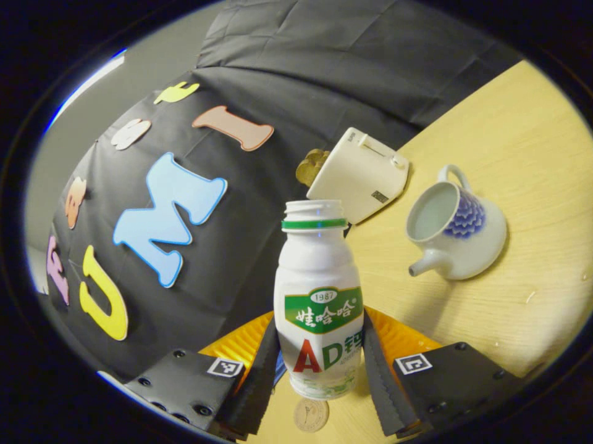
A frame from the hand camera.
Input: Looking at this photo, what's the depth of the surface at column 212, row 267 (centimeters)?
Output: 50.3 cm.
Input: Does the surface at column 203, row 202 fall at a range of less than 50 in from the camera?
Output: Yep.
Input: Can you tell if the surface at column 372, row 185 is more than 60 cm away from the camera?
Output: Nope.
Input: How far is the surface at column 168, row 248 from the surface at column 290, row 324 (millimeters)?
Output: 541 mm.
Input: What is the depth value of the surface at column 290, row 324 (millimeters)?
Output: 105 mm.
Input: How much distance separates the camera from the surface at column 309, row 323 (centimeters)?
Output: 10.0 cm.
